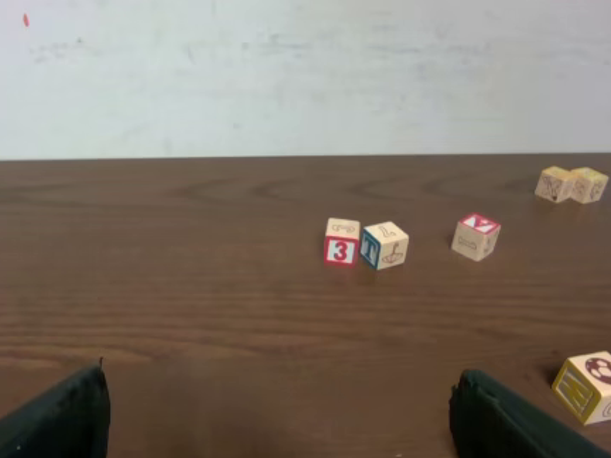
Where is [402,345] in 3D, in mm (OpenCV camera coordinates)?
(70, 85, 339)

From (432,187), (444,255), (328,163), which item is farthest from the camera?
(328,163)

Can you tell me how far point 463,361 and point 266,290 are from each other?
158mm

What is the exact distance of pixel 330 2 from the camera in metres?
0.513

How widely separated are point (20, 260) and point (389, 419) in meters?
0.333

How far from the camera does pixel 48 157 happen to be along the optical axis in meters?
0.553

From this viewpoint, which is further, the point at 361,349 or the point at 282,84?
the point at 282,84

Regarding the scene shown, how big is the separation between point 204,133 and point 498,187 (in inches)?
14.55

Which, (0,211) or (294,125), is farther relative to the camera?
(294,125)

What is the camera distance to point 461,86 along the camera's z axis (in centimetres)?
58.9

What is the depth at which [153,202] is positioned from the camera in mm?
490

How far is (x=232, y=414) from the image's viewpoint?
27.8cm

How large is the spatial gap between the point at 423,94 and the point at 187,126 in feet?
0.976

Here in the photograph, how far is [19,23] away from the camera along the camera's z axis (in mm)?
472

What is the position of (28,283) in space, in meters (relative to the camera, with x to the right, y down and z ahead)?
(-0.229, 0.045, 0.366)

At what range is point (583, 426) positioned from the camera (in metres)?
0.292

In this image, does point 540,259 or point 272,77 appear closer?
point 540,259

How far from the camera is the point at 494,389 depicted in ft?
0.272

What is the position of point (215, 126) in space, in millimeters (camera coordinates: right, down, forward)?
(-111, -126, 562)

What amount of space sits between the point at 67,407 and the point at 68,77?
530 millimetres

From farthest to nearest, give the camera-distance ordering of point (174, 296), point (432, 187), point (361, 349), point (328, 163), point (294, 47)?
point (328, 163) → point (432, 187) → point (294, 47) → point (174, 296) → point (361, 349)

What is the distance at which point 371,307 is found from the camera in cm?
37.1

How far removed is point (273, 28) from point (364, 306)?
0.332 m
